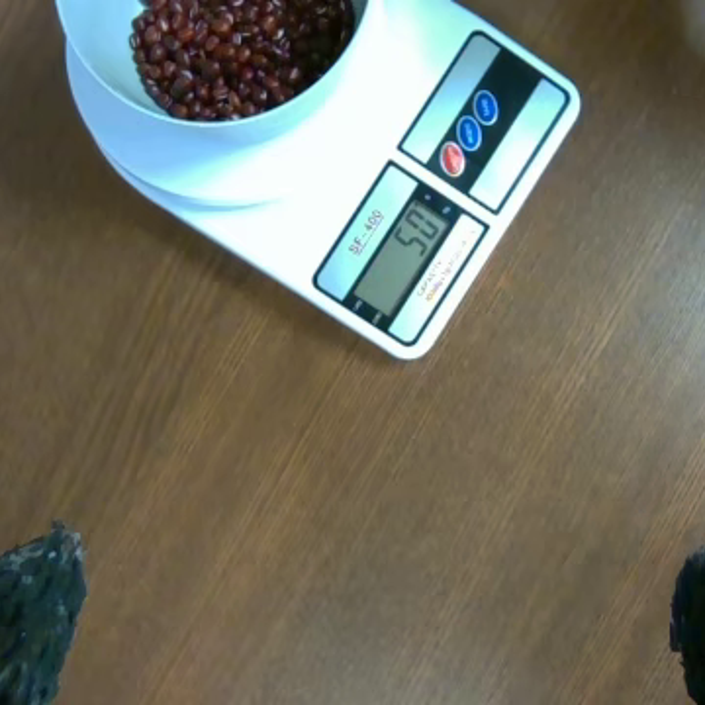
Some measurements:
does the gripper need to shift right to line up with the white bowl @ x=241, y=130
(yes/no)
No
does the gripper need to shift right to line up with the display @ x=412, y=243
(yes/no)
Yes
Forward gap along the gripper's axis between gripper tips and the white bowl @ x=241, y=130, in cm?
19 centimetres
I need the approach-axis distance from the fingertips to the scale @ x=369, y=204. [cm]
22 centimetres
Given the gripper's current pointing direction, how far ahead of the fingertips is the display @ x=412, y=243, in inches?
8 inches
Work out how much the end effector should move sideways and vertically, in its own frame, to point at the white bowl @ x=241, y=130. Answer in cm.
Left by 6 centimetres; up by 4 centimetres
